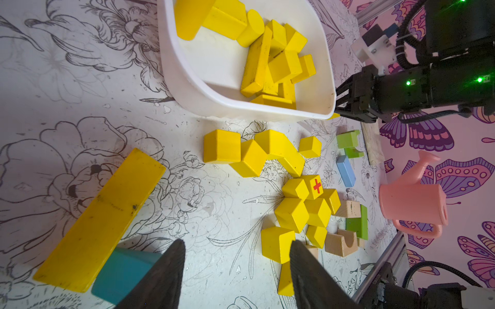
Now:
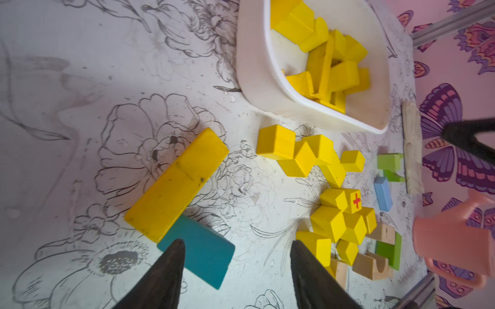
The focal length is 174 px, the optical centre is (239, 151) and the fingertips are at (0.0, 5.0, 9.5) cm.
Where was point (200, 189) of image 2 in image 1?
[136, 217]
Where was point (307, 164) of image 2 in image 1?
[258, 163]
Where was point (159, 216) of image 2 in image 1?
[82, 261]
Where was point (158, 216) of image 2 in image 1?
[80, 263]
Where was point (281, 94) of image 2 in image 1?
[210, 100]
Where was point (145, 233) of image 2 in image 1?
[65, 287]
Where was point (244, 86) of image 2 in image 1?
[175, 95]
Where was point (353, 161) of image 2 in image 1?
[309, 148]
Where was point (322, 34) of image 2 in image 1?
[257, 27]
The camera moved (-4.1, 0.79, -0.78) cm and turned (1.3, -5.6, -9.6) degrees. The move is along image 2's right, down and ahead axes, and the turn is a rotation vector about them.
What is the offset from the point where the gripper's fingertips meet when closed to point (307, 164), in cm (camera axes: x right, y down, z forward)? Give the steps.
Match in image 1: (258, 163)
Lens distortion: small
Corrected for the turn = (258, 163) rotated by (-1.3, 5.6, 9.6) degrees = (273, 172)
Shift in x = 273 - 307 = -34 px
Pixels from centre = 273 - 239 = 34 px
Depth = (focal length * move right - pixels from centre * move ahead) / shift = (174 * (-4.1) - 34 * (-0.78)) / (-34) = (-713.4 - (-26.52)) / (-34) = -686.88 / (-34) = 20.2 cm
Right of the camera ≈ 8.0 cm
Down from the camera ≈ 1.4 cm
Offset = (right, down, depth) - fingertips = (8.0, 1.4, 20.2) - (0.0, 5.0, 9.5) = (8.0, -3.6, 10.7) cm
Would closing now pinch that exact spot? no
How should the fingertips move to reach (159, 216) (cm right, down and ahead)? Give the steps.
Match in image 1: (82, 261)
Lens distortion: small
Corrected for the turn = (82, 261) rotated by (-1.3, 5.6, 9.6) degrees = (94, 233)
Shift in x = 94 - 159 = -65 px
Pixels from centre = 94 - 239 = -145 px
Depth = (focal length * move right - pixels from centre * move ahead) / shift = (174 * (-4.1) - (-145) * (-0.78)) / (-65) = (-713.4 - 113.1) / (-65) = -826.5 / (-65) = 12.7 cm
Right of the camera ≈ -5.8 cm
Down from the camera ≈ 4.4 cm
Offset = (right, down, depth) - fingertips = (-5.8, 4.4, 12.7) - (0.0, 5.0, 9.5) = (-5.8, -0.6, 3.2) cm
Would closing now pinch that exact spot? no
